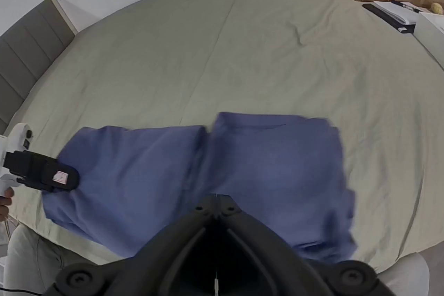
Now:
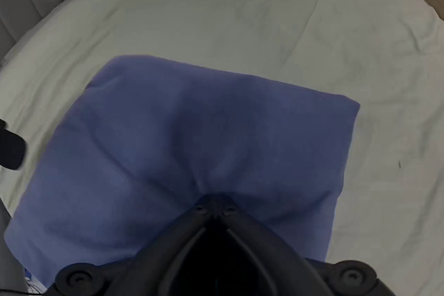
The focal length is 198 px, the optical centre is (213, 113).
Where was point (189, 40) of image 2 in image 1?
[137, 100]
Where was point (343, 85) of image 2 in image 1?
[225, 99]
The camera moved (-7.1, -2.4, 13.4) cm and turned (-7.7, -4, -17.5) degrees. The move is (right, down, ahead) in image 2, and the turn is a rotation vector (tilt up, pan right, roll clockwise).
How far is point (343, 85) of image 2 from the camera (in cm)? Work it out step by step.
In image 1: (225, 99)
Lens distortion: too large to triangulate
Depth by eye ≈ 16.0 cm
